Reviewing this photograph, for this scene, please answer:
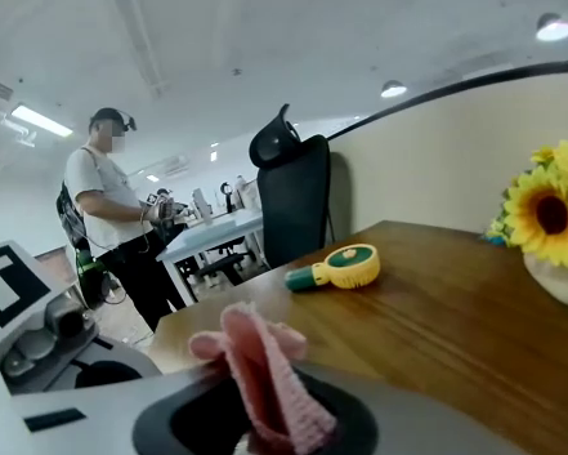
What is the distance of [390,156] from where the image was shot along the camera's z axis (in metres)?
0.456

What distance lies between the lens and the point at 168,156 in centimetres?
344.5

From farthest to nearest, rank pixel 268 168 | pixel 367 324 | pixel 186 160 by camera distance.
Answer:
1. pixel 186 160
2. pixel 268 168
3. pixel 367 324

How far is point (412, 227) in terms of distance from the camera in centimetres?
42.2

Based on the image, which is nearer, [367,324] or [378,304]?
[367,324]

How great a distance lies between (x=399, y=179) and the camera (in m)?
0.453

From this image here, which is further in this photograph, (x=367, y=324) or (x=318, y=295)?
(x=318, y=295)

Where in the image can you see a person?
(113, 235)

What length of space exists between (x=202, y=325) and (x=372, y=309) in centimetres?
25.6

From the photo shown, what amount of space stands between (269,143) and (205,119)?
352.9 cm

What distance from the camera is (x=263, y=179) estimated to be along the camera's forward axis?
945 millimetres

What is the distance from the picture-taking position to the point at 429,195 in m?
0.389

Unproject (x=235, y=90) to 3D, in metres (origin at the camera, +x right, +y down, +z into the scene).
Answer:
(-0.863, -2.639, 3.351)

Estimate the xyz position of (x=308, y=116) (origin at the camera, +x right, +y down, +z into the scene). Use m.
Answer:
(0.543, -2.351, 3.962)

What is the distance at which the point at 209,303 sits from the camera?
34.0 cm

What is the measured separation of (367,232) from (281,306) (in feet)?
1.015

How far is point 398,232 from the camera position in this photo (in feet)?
1.376

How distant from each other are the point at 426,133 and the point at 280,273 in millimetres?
425
